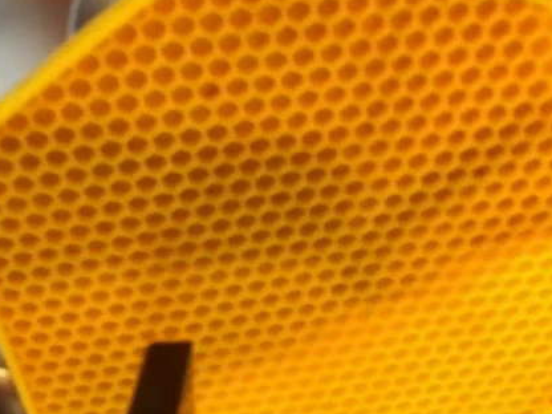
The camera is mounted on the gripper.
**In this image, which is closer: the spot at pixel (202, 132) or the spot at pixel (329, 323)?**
spot at pixel (202, 132)

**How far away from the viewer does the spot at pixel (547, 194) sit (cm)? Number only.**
22.7

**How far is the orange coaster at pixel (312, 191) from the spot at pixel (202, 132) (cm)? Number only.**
3.0

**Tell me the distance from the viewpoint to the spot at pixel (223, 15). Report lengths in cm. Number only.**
19.1

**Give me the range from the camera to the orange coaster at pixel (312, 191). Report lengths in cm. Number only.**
21.8

